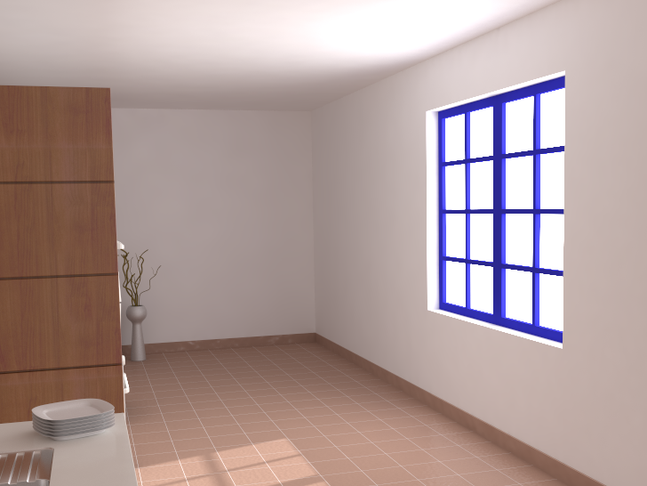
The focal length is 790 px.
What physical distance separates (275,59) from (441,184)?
146cm

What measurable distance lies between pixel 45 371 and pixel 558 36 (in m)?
2.99

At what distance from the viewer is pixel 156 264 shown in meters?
8.14

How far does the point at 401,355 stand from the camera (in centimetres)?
628

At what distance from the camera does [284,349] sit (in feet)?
26.9

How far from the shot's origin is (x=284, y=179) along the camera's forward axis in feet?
27.9

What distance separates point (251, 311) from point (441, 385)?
3302mm

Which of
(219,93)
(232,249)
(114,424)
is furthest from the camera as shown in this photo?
(232,249)

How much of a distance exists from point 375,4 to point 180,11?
101cm

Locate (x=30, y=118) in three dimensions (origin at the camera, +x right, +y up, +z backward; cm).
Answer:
(-123, 52, -333)

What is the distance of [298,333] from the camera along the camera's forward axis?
860 cm

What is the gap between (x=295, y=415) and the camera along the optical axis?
18.3 feet

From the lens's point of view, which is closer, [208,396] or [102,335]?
[102,335]

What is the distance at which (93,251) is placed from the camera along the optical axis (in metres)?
3.42

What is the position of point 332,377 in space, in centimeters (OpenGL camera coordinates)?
(8, -117, -678)

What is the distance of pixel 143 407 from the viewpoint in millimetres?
5885

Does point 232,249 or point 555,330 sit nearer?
point 555,330

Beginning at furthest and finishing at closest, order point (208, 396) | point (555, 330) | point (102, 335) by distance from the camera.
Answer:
point (208, 396)
point (555, 330)
point (102, 335)

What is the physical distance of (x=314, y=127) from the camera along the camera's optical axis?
8451mm

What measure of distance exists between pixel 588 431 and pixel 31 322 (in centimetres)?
271

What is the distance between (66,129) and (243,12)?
1.30 meters

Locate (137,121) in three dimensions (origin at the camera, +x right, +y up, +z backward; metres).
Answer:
(-1.88, 1.22, -8.03)

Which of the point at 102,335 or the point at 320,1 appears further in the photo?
the point at 320,1
